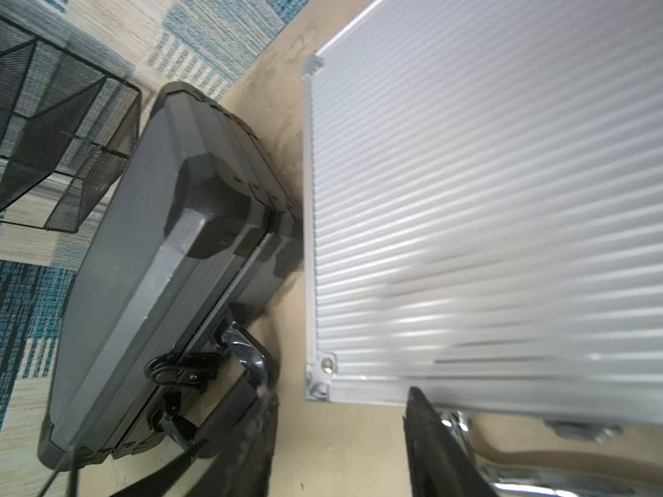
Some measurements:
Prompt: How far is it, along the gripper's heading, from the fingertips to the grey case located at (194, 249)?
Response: 10.0 centimetres

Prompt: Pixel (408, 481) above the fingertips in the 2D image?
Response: no

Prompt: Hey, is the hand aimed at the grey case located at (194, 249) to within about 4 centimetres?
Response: no

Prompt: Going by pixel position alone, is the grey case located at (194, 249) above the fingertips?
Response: yes

